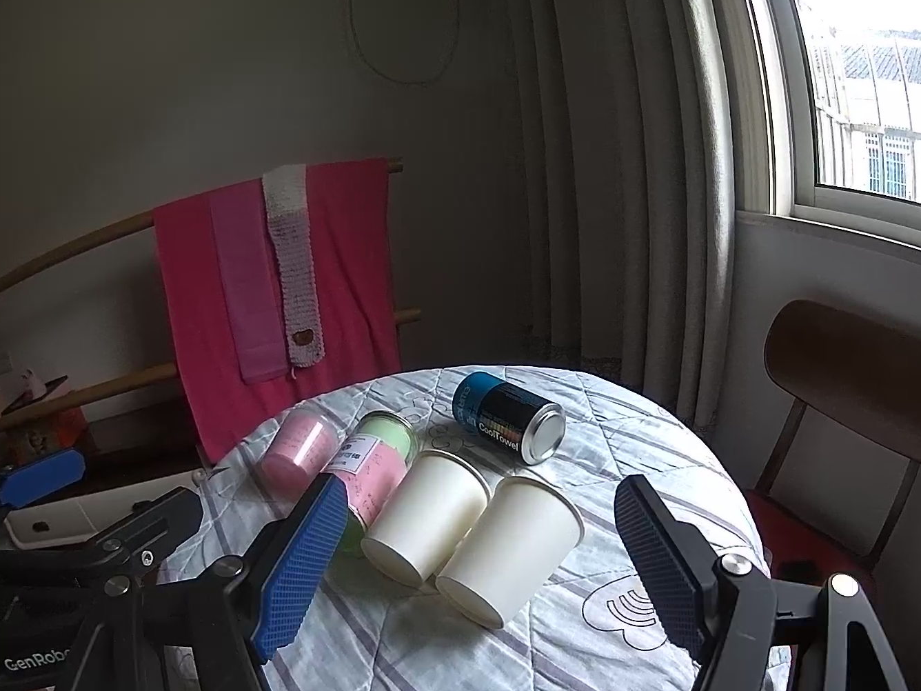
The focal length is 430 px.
Question: For my lab report, what is the width of the blue-black can? Give it in mm. No need to be exact. Write numbers in words.
Answer: fifty-seven millimetres

Question: how long is the blue-black can
Give it in mm. No need to be exact. Write numbers in words.
Answer: one hundred twenty-one millimetres

Question: How far does the blue-black can lie from the point of view of this shot? Give it in mm. No need to be exact. Write numbers in words.
Answer: four hundred thirteen millimetres

Question: which is nearer, the small pink container at column 308, row 438 or the white paper cup at column 527, row 531
Answer: the white paper cup

